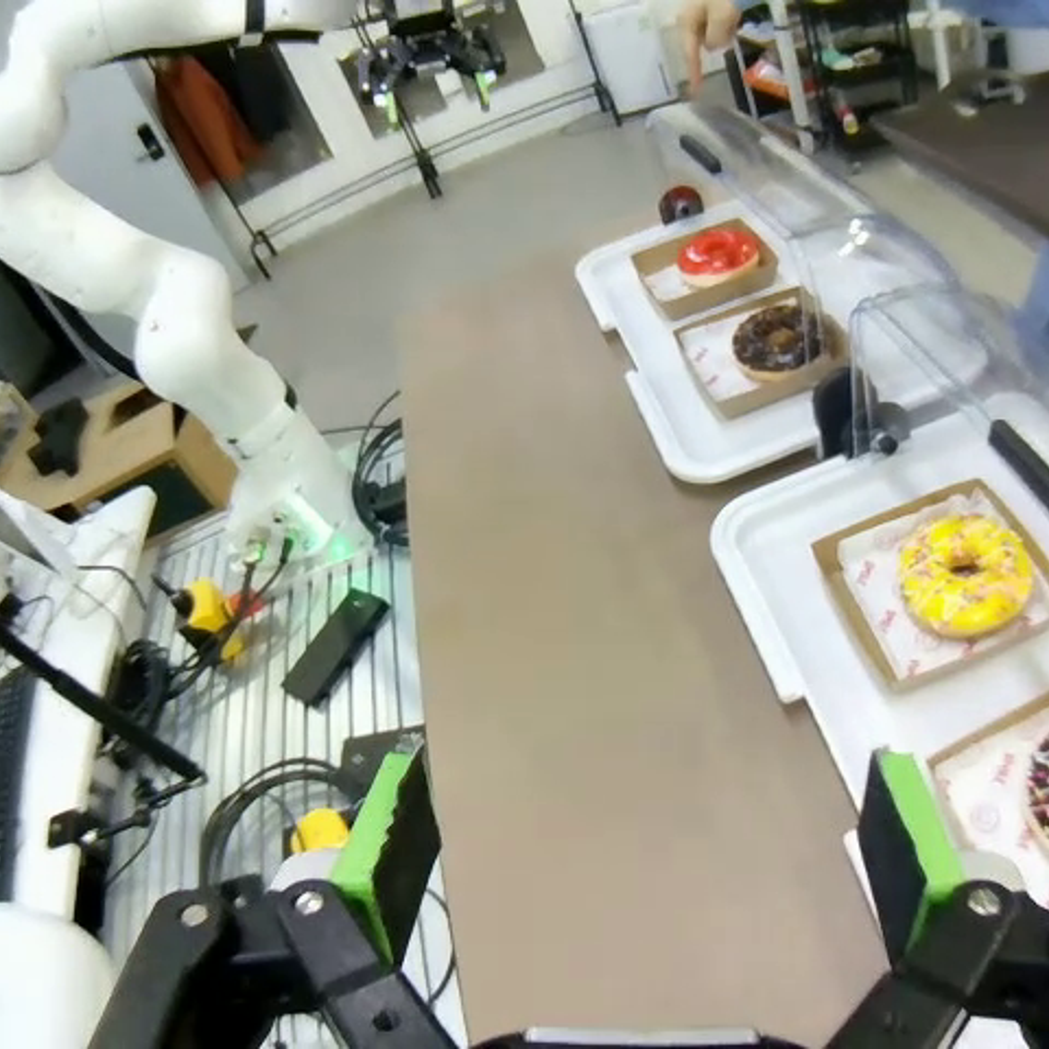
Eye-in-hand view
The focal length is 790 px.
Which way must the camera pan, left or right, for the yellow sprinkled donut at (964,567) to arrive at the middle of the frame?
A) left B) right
B
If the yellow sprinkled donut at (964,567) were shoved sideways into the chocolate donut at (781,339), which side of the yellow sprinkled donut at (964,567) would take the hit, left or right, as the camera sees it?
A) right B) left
B
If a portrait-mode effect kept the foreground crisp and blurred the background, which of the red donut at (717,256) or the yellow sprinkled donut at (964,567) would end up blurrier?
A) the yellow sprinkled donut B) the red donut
B
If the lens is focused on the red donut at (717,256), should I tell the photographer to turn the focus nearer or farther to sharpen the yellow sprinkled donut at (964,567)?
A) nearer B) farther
A
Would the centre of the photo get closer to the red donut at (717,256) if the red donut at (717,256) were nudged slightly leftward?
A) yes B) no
A
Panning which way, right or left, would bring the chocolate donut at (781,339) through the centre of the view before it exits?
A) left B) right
B
